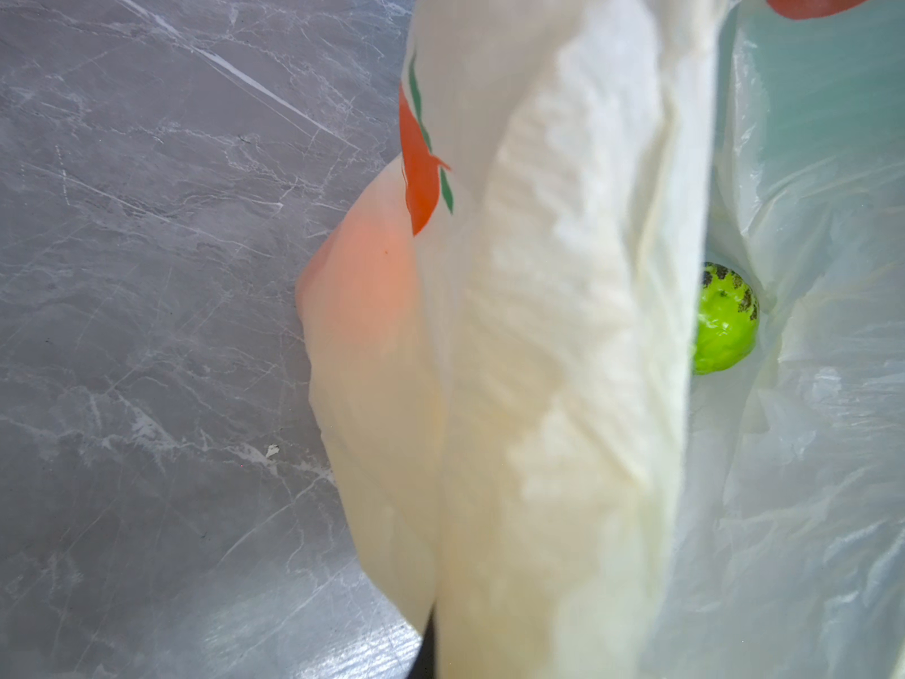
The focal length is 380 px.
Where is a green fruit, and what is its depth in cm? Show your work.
Position in the image: (728, 300)
Edges: (722, 369), (733, 271)
Size in pixels = sqrt((733 - 722)**2 + (369 - 271)**2) = 99 px
Actual size ~ 6.0 cm
Distance from the camera = focal length * actual size / size in pixels = 380 * 6.0 / 99 = 23.0 cm
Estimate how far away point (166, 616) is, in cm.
20.2
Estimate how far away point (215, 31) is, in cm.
28.5
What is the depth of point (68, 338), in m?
0.221
